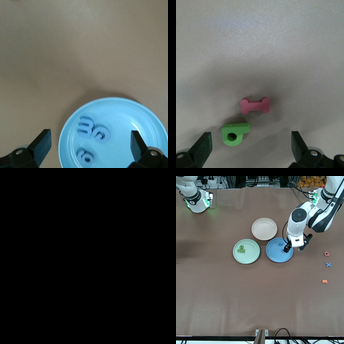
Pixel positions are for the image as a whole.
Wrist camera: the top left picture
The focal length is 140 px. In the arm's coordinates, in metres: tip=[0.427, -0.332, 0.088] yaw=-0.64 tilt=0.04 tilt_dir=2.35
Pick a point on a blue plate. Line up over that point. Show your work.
Blue plate: pixel (154, 122)
Going straight down, the gripper lands at: (96, 115)
Gap right in the picture ~ 0.103 m
Gap up in the picture ~ -0.011 m
Picture right, in the arm's axes = (cos(yaw), sin(yaw)) = (cos(-0.64), sin(-0.64)) = (0.802, -0.597)
Picture up, in the arm's axes = (-sin(yaw), cos(yaw)) = (0.597, 0.802)
Move = gap right * picture right + gap up * picture up = 0.103 * (0.802, -0.597) + (-0.011) * (0.597, 0.802) = (0.076, -0.070) m
New position = tip + move = (0.427, -0.332) + (0.076, -0.070) = (0.503, -0.402) m
Distance to move = sqrt(0.076**2 + (-0.070)**2) = 0.103 m
Already lined up (within 0.02 m)? 0.103 >= 0.02, so no
